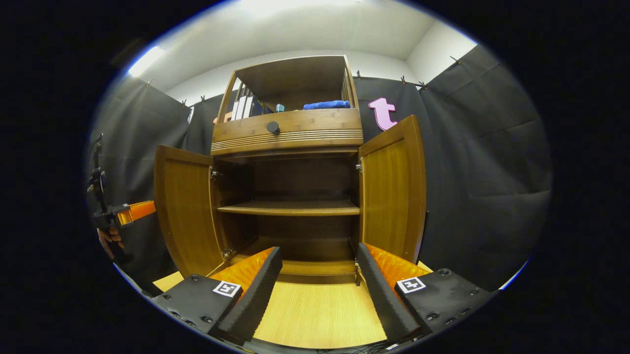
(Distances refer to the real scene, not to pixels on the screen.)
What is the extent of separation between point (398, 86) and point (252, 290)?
1.466 meters

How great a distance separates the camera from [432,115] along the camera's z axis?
34.12 inches

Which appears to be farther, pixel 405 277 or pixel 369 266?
pixel 369 266

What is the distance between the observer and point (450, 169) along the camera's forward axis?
77.1 cm

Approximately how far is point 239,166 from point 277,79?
605 millimetres

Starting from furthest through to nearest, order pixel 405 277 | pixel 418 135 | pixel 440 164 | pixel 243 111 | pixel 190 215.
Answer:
pixel 440 164
pixel 243 111
pixel 190 215
pixel 418 135
pixel 405 277

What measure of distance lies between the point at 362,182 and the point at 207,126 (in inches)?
46.06

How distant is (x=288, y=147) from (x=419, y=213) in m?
0.417

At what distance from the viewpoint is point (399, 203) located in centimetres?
26.4

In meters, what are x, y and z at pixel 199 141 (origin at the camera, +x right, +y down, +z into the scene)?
(-0.880, -0.338, 0.915)

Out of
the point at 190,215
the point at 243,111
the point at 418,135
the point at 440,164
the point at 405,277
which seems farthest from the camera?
the point at 440,164

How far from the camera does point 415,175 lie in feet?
0.687

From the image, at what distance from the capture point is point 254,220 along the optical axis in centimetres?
86.8

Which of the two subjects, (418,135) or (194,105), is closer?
(418,135)

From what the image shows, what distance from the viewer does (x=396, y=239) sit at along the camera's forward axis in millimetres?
262

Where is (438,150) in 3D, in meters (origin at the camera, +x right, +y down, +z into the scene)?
(0.874, -0.248, 0.856)

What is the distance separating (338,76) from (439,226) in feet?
4.151

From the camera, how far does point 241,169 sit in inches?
29.16

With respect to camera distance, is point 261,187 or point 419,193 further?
point 261,187

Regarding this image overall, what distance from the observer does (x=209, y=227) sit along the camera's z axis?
45.8cm

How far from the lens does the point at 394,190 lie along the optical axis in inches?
11.19

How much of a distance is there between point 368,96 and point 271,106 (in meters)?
0.683

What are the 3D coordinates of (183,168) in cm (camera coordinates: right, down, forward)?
(-41.0, -4.3, 35.9)
